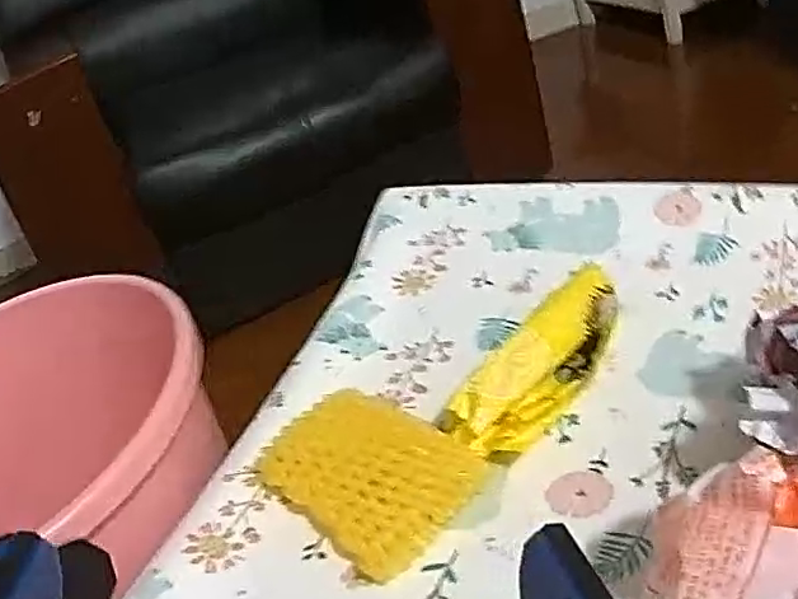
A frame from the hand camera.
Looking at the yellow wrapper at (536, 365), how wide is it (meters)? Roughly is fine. Around 0.04 meters, I'd say.
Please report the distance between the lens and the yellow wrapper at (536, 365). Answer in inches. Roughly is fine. Depth: 11 inches.
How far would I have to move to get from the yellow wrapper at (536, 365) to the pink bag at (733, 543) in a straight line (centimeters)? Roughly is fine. Around 12 centimeters.
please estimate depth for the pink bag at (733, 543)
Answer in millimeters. Maybe 168 millimeters.
